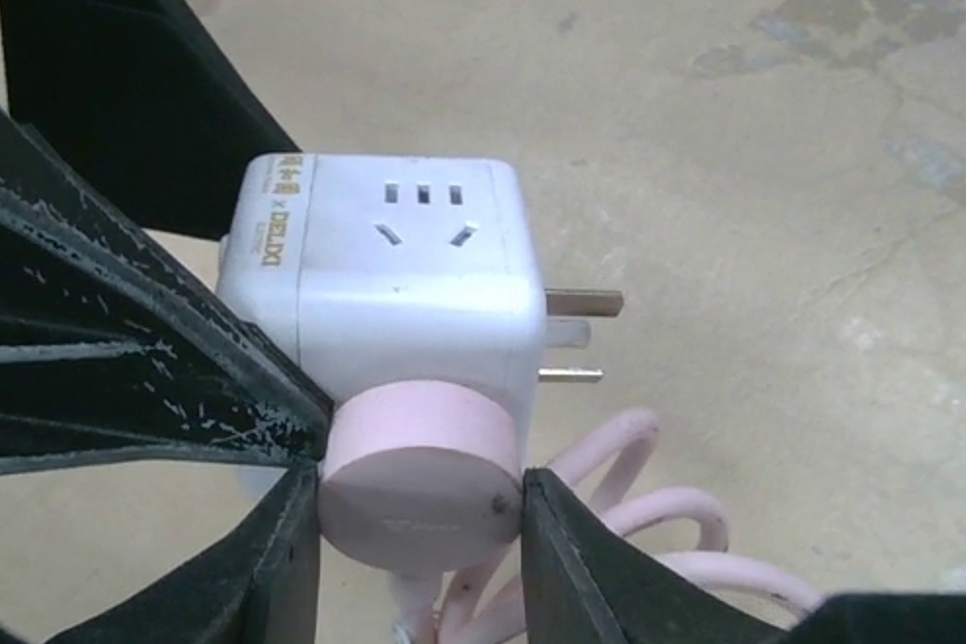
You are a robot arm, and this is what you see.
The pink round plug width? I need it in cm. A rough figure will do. 3
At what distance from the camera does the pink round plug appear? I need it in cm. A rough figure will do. 13
